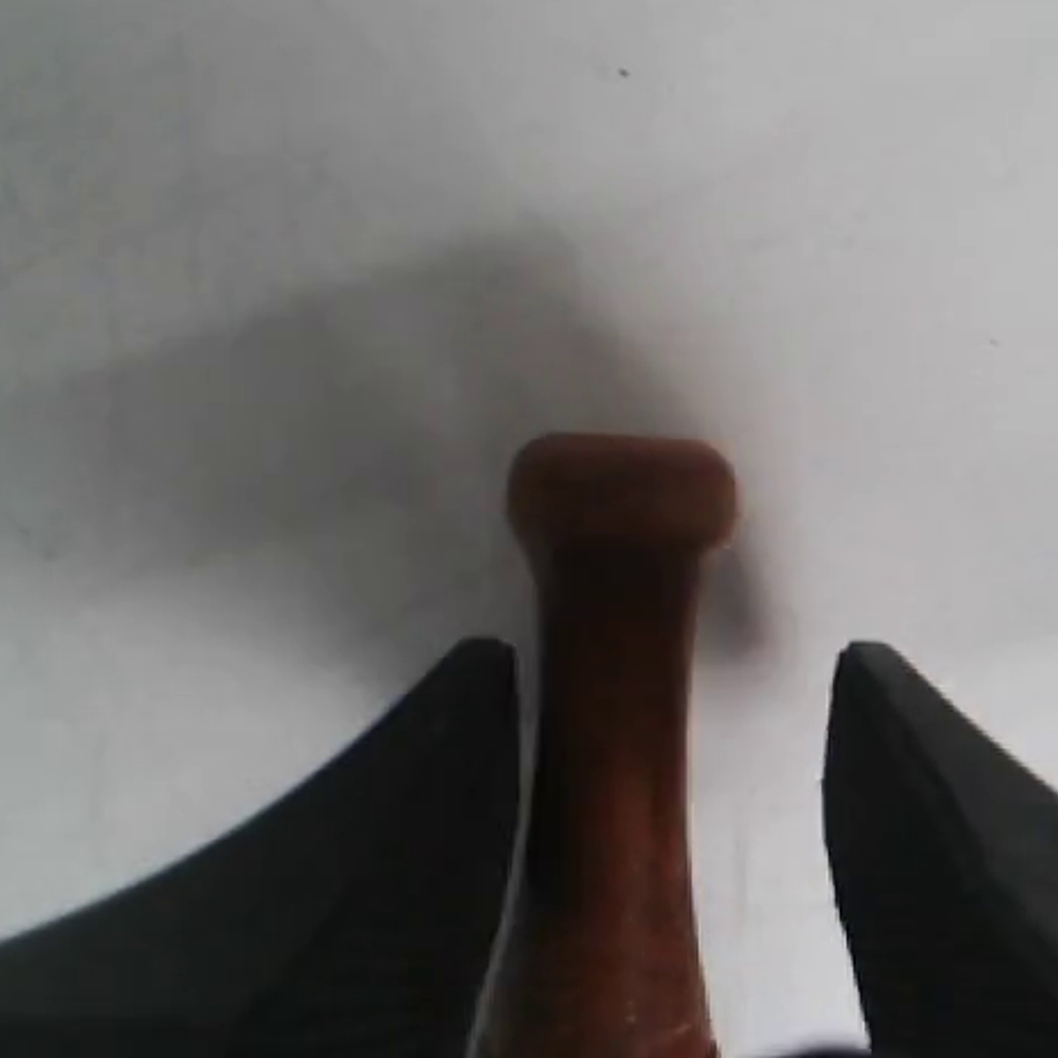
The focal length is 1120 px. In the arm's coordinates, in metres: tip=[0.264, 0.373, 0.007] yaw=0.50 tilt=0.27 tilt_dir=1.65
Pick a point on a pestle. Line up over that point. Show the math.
Pestle: pixel (613, 651)
Where the gripper would land: (674, 781)
Gap right in the image ≈ -0.007 m
Gap up in the image ≈ 0.015 m
Image right, in the arm's axes = (cos(yaw), sin(yaw)) = (cos(0.50), sin(0.50)) = (0.878, 0.479)
Image up, in the arm's axes = (-sin(yaw), cos(yaw)) = (-0.479, 0.878)
Move = gap right × image right + gap up × image up = -0.007 × (0.878, 0.479) + 0.015 × (-0.479, 0.878) = (-0.013, 0.010) m
Goal = tip + move = (0.264, 0.373) + (-0.013, 0.010) = (0.251, 0.383) m
Distance to move = √((-0.013)² + 0.010²) = 0.016 m
Lined up before moving (within 0.02 m)? 0.016 < 0.02, so yes
